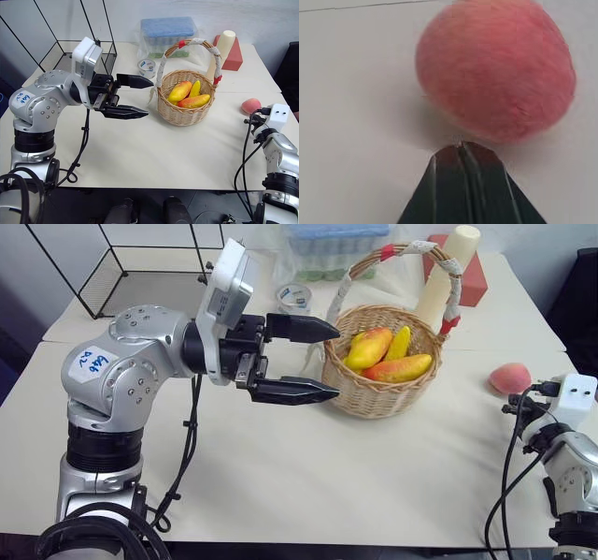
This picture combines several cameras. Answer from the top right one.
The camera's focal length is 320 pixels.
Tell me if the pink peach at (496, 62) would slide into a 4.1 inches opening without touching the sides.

Yes.

